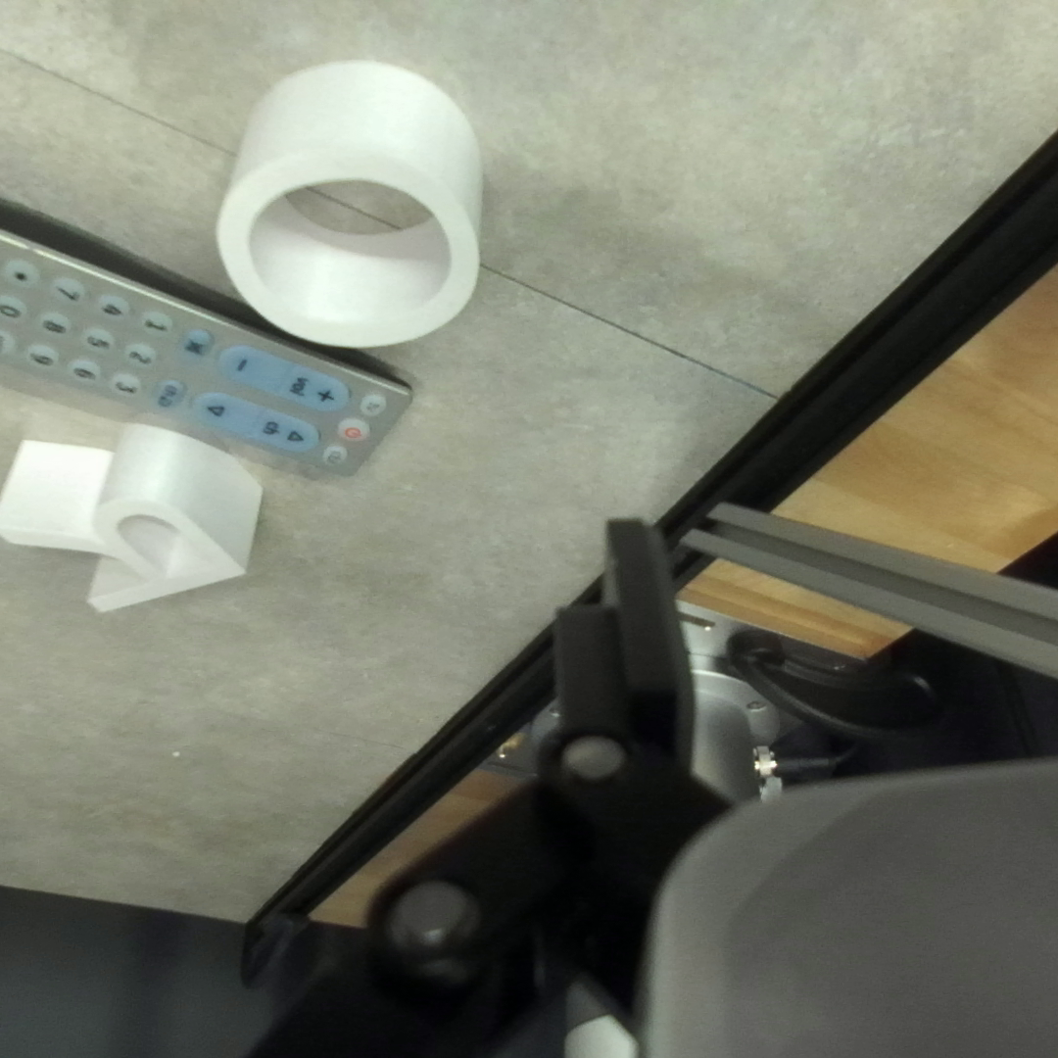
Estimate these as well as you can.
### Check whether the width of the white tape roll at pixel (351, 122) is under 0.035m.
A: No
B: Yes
A

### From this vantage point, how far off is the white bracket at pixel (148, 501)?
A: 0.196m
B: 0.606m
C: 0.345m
C

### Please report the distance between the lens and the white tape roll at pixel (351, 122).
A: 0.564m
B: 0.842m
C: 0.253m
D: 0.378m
C

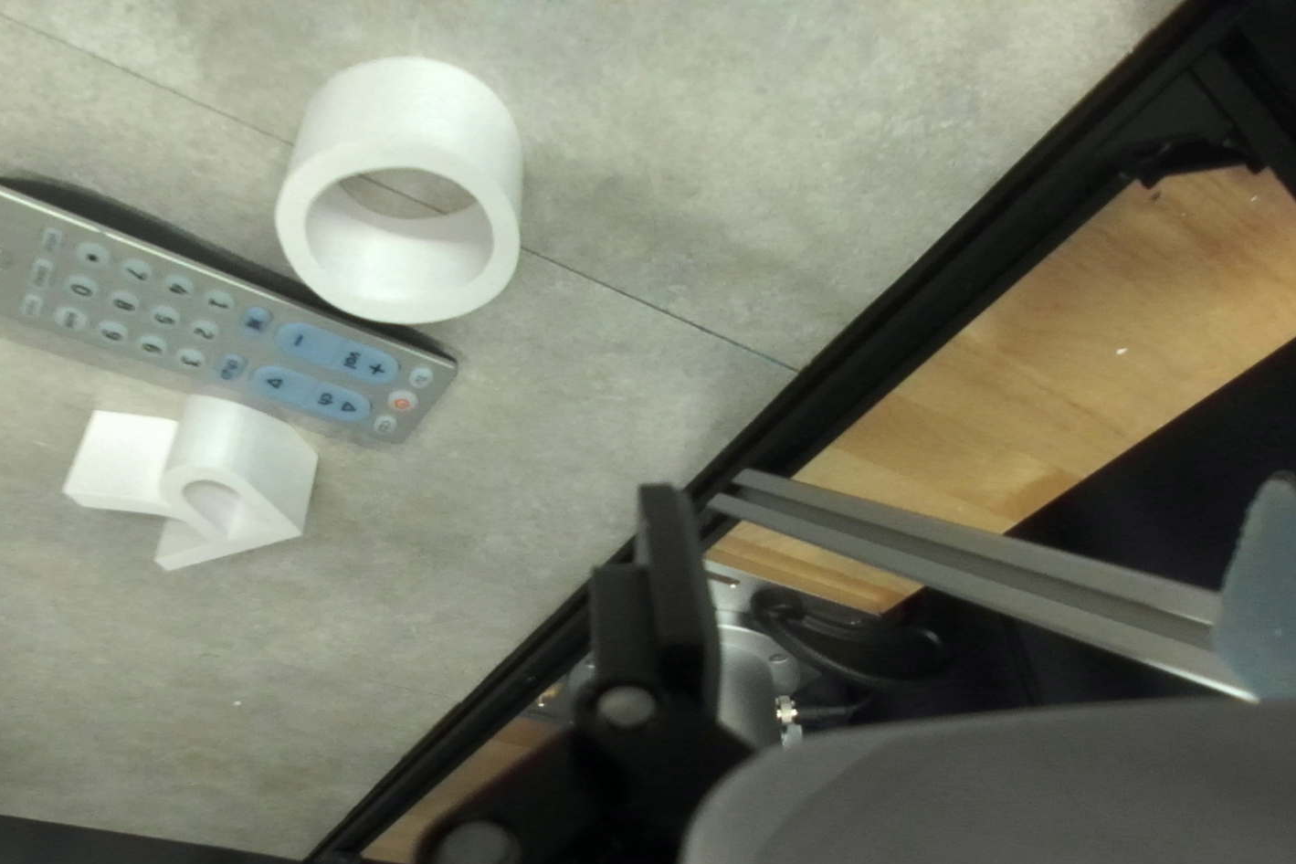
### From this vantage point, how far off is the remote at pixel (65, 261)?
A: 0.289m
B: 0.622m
A

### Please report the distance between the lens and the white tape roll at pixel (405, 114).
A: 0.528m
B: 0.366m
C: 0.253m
C

